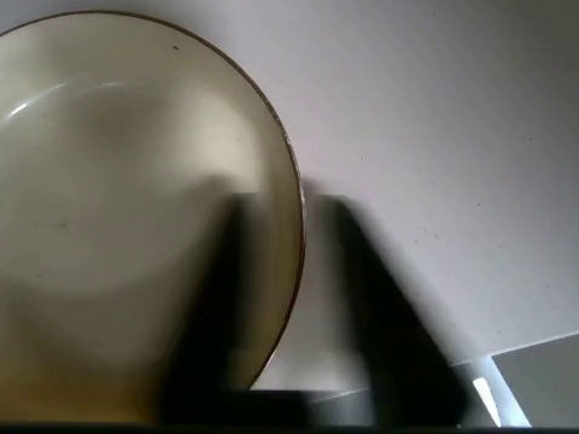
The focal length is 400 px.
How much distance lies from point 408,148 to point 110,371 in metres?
0.127

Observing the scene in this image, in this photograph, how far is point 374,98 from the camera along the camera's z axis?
0.138 meters

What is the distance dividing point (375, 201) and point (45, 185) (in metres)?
0.123

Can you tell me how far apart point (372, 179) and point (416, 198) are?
0.016 metres

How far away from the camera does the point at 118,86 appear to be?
14.4 cm

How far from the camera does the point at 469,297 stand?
12.8 cm

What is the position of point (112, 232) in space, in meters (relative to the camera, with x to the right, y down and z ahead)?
(-0.065, 0.006, 0.142)

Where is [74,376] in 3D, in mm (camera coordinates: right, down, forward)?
(-75, 55, 132)

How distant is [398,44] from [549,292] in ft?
0.307

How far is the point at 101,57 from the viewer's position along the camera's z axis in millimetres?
139

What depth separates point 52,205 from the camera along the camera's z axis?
0.144 meters

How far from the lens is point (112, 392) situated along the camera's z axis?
5.09 inches

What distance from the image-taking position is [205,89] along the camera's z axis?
0.454 feet

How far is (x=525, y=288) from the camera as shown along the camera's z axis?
0.128 m

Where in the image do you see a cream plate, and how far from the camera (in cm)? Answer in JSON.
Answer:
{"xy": [82, 217], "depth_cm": 14.3}
